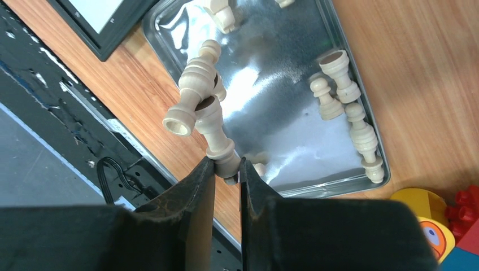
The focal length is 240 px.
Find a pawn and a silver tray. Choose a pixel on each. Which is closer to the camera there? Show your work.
Pawn: at (331, 109), depth ≈ 16.2 cm
Silver tray: at (280, 132), depth ≈ 20.1 cm
Depths: 16.2 < 20.1
Closer: pawn
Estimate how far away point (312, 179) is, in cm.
21.6
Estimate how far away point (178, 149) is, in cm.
24.3
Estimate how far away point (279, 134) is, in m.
0.20
